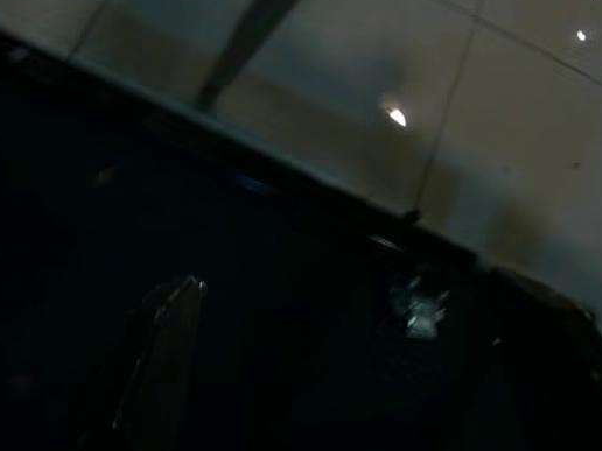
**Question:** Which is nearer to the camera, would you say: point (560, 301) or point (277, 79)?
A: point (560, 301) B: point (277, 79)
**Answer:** A

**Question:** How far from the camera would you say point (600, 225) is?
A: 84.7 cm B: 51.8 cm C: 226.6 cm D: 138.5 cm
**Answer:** A

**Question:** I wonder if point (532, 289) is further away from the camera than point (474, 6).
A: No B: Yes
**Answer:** A

